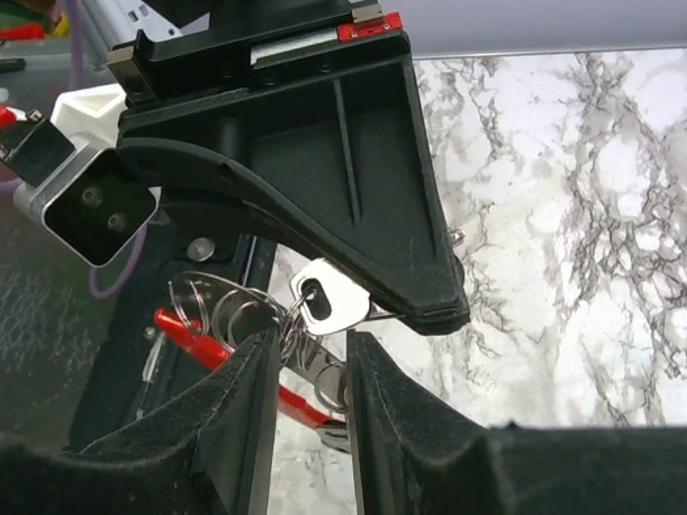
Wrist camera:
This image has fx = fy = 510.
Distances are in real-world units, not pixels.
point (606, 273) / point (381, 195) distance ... 399 millimeters
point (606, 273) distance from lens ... 475 millimeters
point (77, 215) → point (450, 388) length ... 326 millimeters
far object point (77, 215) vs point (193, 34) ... point (77, 215)
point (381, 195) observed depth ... 152 millimeters
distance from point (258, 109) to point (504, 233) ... 395 millimeters
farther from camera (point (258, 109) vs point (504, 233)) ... point (504, 233)
